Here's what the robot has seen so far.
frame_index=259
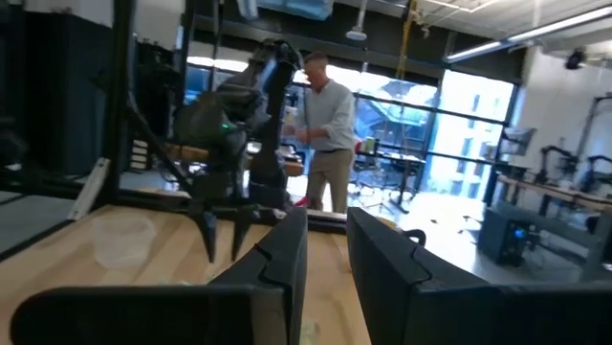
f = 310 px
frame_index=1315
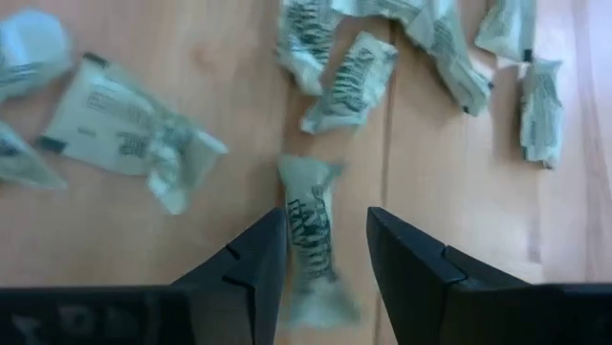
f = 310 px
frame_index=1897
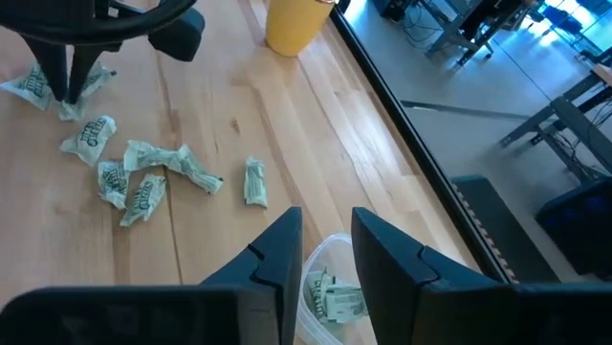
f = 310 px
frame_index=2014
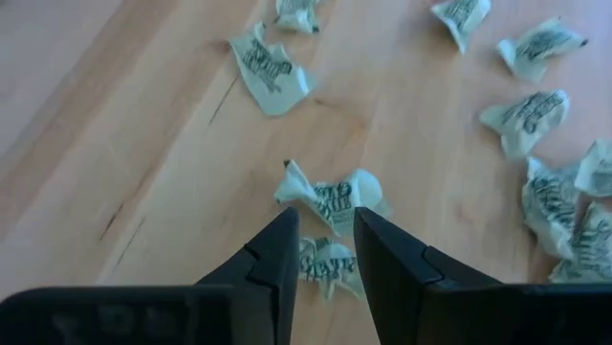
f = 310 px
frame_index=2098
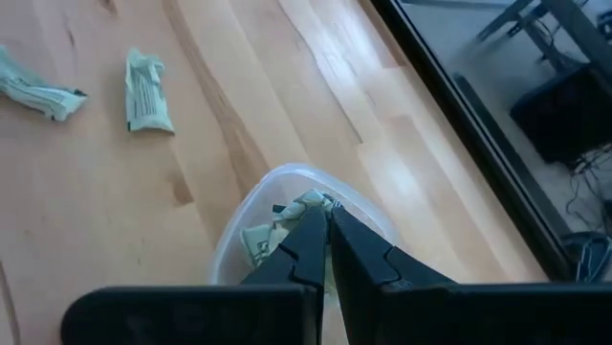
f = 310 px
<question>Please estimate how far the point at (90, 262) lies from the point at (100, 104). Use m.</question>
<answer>0.09 meters.</answer>
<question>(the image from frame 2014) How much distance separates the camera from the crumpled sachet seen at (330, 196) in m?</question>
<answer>0.14 meters.</answer>
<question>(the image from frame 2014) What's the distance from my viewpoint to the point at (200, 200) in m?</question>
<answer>0.14 meters.</answer>
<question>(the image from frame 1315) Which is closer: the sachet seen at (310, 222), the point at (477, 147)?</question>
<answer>The sachet seen at (310, 222).</answer>
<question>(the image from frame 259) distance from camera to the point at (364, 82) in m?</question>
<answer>4.55 meters.</answer>
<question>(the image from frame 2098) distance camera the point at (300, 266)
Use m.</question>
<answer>0.06 meters.</answer>
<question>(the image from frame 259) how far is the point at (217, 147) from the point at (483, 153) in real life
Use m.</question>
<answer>5.18 meters.</answer>
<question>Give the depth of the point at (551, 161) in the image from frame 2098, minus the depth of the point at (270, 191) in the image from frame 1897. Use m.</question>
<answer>1.79 meters.</answer>
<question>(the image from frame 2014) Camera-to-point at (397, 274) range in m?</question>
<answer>0.07 meters.</answer>
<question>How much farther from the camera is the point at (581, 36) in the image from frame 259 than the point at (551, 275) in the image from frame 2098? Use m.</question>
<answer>3.44 meters.</answer>
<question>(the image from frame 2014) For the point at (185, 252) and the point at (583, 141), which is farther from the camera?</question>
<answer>The point at (583, 141).</answer>
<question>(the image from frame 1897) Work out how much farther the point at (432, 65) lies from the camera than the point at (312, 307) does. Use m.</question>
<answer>2.85 meters.</answer>
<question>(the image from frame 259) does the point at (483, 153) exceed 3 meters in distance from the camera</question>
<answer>Yes.</answer>
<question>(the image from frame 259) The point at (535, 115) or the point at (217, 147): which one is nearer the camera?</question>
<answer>The point at (217, 147).</answer>
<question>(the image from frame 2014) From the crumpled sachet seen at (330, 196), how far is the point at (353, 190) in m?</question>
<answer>0.01 meters.</answer>
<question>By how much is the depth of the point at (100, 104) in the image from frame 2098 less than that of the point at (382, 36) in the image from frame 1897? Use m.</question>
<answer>2.86 meters.</answer>
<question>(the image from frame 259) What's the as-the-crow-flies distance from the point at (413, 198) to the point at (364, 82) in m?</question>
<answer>1.88 meters.</answer>
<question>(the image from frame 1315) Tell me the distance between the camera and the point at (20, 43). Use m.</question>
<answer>0.09 meters.</answer>
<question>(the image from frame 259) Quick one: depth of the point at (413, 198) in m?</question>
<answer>4.73 meters.</answer>
